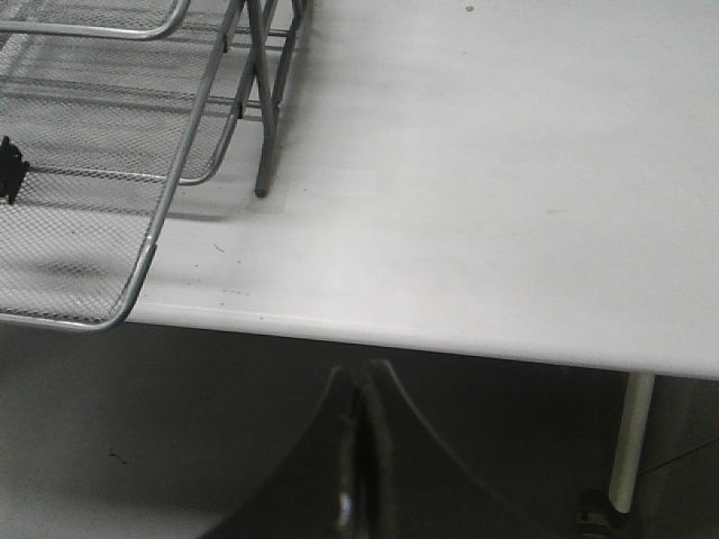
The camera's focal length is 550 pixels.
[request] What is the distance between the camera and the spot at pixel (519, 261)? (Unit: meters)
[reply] ~0.425 meters
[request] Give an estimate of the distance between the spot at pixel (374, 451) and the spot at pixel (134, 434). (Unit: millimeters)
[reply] ~1096 millimeters
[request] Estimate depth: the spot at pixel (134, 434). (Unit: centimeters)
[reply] ~104.7 centimeters
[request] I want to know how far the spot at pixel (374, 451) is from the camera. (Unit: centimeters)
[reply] ~8.2 centimeters
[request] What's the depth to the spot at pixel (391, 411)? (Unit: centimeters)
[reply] ~9.1 centimeters
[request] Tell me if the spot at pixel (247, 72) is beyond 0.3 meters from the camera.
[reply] yes
